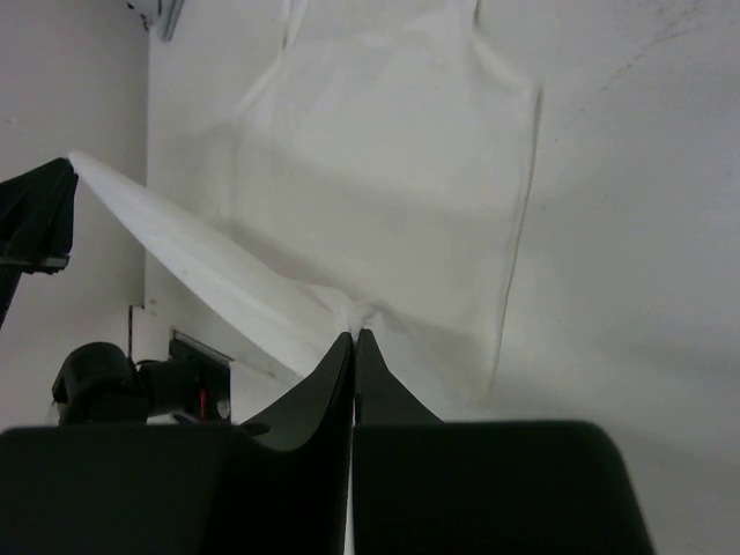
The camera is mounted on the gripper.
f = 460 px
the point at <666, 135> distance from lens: 7.3 in
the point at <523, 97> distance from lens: 9.1 in
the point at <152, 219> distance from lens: 10.7 in
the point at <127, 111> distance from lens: 29.3 in
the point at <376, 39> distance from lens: 12.3 in
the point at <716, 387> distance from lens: 6.9 in
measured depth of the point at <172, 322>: 25.0 in
